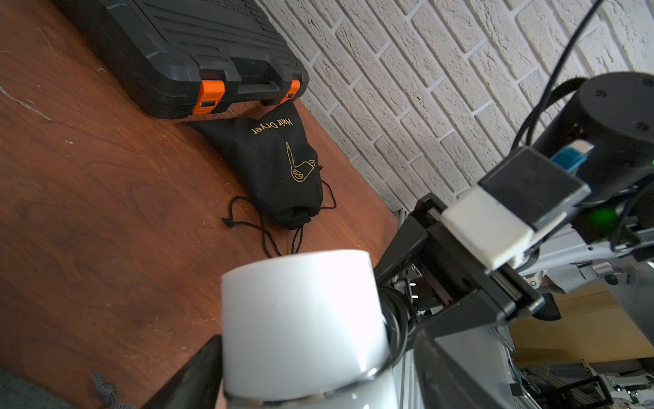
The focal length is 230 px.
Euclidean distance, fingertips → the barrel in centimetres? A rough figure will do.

~3 cm

